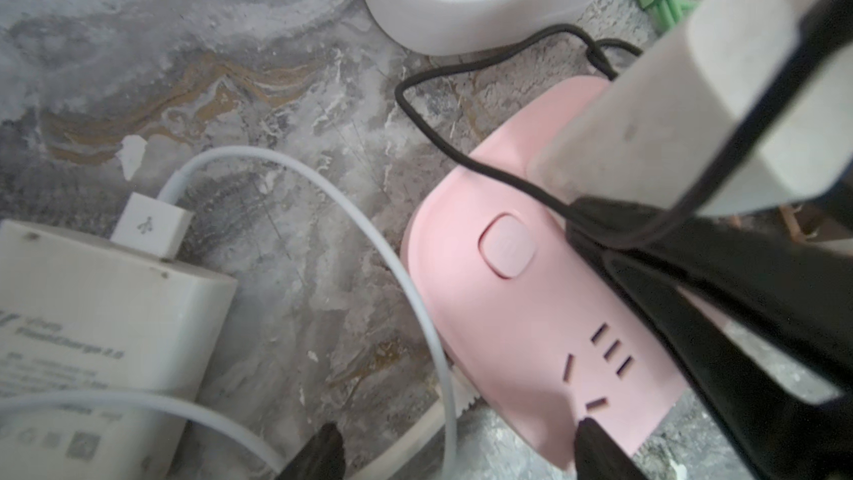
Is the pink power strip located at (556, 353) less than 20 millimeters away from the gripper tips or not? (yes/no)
No
